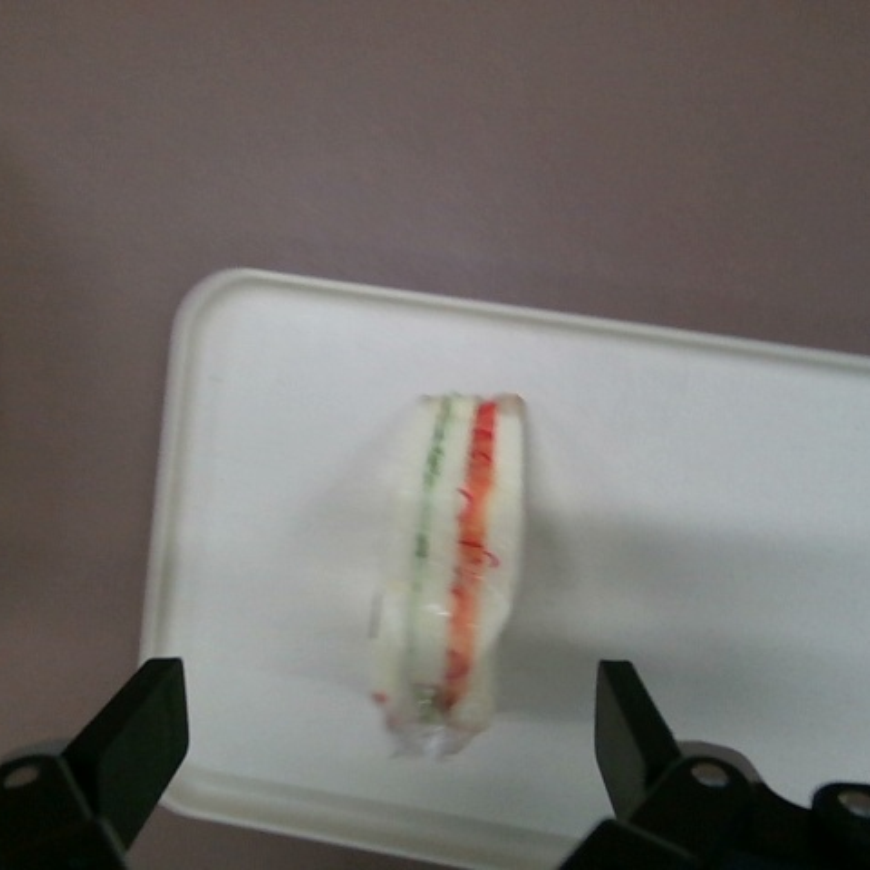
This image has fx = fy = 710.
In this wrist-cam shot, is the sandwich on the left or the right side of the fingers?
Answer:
right
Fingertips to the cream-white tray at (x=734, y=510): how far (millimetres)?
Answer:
214 millimetres
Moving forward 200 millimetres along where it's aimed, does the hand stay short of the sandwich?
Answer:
no
